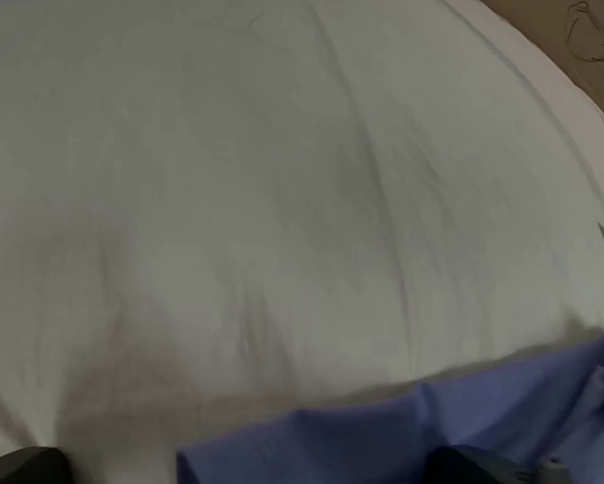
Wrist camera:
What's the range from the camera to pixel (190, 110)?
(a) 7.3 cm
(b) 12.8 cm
b
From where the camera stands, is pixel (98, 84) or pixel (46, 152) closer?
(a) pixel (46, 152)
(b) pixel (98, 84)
a
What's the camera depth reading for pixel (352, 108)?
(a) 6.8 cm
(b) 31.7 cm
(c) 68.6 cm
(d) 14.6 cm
d
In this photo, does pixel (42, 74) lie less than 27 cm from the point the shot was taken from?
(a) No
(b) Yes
b
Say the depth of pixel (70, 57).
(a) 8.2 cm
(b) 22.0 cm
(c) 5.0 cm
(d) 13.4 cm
d
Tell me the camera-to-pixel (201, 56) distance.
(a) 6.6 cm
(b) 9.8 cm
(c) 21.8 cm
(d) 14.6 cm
d
